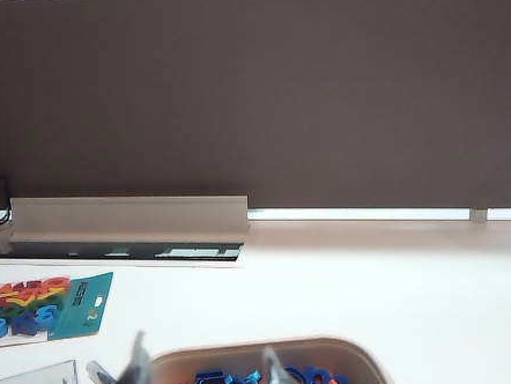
How much reach is still needed along the approach axis to get level with the pen at pixel (97, 375) in inches? Reply in plain English.
The axial distance from the jaws to the pen at pixel (97, 375) is 7.1 in.
Depth to the tray at pixel (368, 362), please. (in inches) Reply in plain English.
Seen from the camera, the tray at pixel (368, 362) lies at a depth of 15.4 in.
Up or down, going by the wrist camera, to point the end effector at the pen at pixel (97, 375)? Reply in plain English.
The gripper, to aim squarely at the pen at pixel (97, 375), must move in the image down.
Which way should the end effector shift to line up with the pen at pixel (97, 375), left or right? Reply in plain English.
To center on the pen at pixel (97, 375), the arm must translate left.
